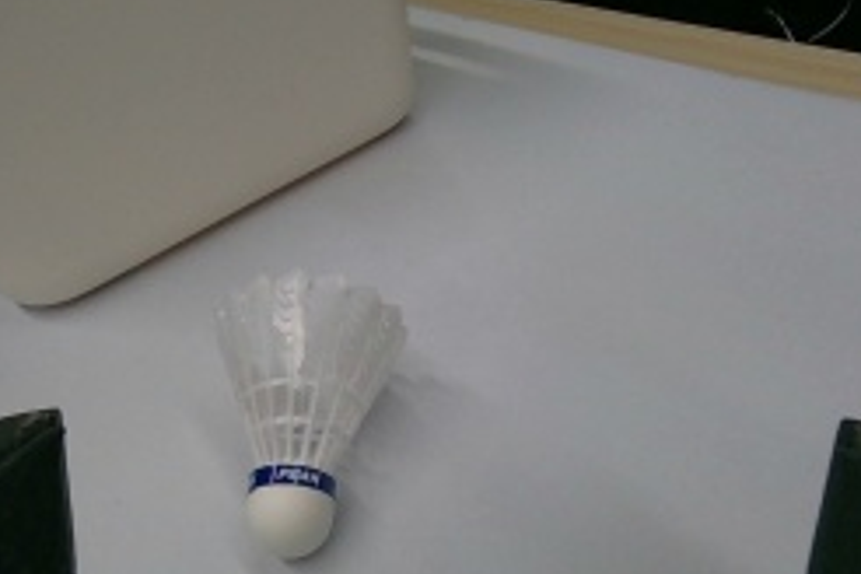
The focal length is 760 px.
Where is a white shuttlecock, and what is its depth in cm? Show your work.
Pixel: (299, 400)
Endpoints: (245, 501), (329, 279)
Size in pixels = √((329 − 245)² + (501 − 279)²) = 237 px
Physical size ≈ 7.1 cm
Depth = focal length × physical size ÷ size in pixels = 760 × 7.1 ÷ 237 = 22.8 cm
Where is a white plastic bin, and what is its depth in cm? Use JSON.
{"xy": [113, 103], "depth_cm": 30.4}
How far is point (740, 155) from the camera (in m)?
0.333
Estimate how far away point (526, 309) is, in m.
0.288
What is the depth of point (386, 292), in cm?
31.1
